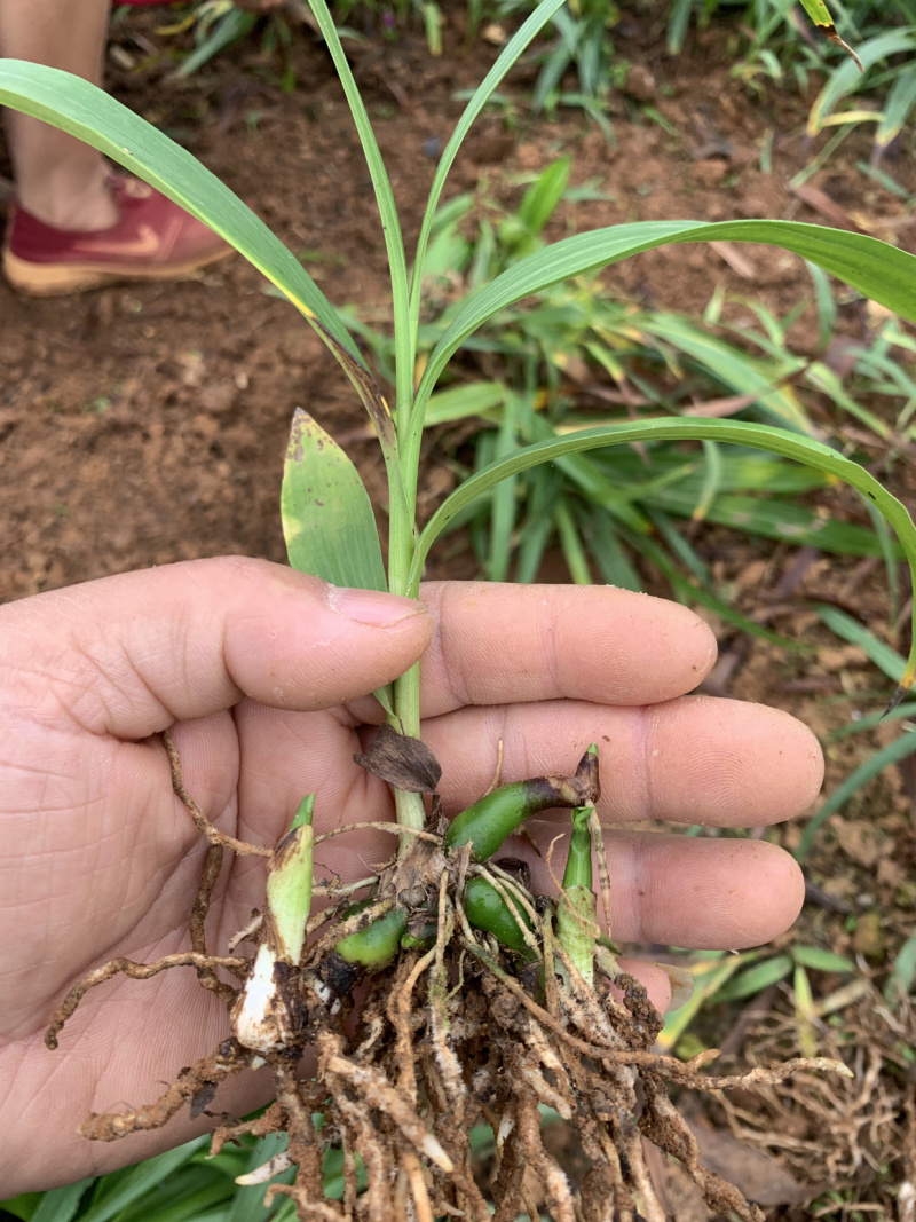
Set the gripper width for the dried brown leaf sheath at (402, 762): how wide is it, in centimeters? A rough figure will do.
1 centimeter.
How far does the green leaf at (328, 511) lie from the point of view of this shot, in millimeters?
186 millimeters.
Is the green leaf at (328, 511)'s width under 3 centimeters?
Yes.
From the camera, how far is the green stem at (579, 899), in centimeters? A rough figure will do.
18 centimeters.
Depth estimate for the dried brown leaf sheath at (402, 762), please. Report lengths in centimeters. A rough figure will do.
18 centimeters.
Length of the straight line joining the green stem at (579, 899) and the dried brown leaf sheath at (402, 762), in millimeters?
40 millimeters.
